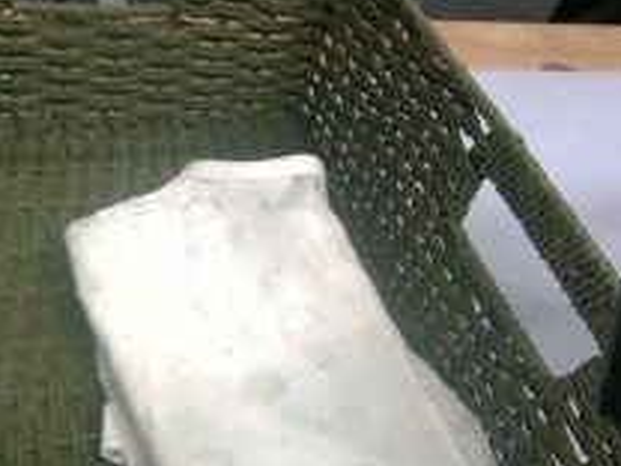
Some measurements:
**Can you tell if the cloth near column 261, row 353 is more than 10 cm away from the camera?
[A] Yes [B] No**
[A]

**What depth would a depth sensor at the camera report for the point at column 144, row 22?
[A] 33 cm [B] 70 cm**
[A]

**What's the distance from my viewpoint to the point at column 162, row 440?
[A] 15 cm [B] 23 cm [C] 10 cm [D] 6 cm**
[B]

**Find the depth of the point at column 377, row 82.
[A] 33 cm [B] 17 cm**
[A]

